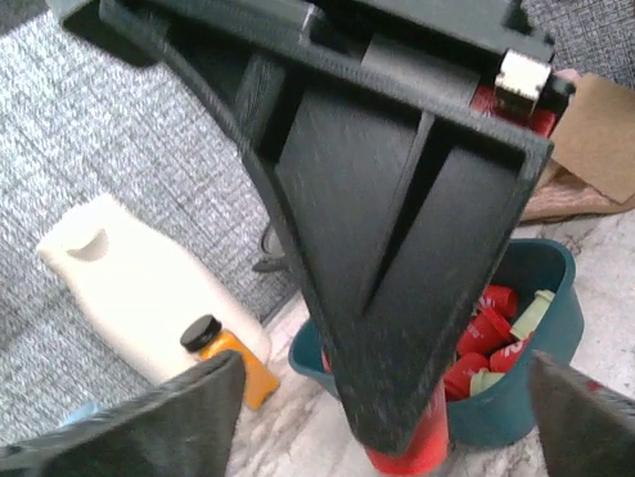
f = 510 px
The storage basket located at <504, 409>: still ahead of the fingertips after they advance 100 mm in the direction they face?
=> No.
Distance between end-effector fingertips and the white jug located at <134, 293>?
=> It's 436 mm.
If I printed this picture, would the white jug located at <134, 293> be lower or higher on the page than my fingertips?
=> In the picture, the white jug located at <134, 293> appears higher than the fingertips.
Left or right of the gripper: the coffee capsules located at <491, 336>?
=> Going by the photo, right.
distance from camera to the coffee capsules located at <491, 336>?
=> I'd estimate 393 mm.
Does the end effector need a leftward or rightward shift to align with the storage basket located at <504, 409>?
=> Right, as far as I can tell.
